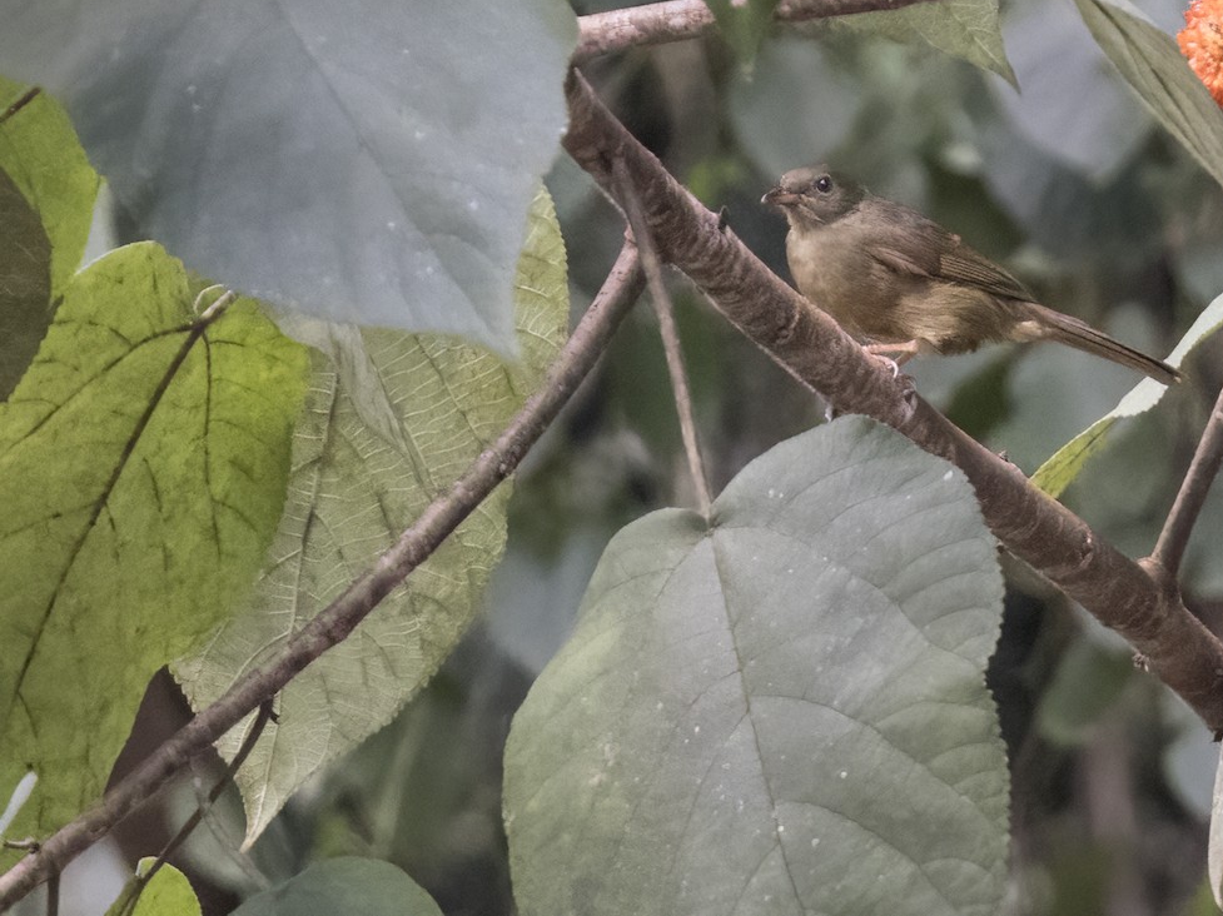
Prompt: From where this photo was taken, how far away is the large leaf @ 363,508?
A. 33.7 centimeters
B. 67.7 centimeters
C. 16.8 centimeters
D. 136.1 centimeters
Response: B.

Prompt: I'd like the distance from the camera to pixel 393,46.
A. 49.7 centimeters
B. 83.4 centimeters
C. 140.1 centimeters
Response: A.

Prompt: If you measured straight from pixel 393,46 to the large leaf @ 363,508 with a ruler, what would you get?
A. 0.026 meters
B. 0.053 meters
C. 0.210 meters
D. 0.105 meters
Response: C.

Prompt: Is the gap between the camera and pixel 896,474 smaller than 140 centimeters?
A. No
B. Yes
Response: B.

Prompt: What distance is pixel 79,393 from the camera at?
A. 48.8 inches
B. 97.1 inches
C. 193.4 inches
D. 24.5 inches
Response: D.

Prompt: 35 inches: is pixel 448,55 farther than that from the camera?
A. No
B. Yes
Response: A.

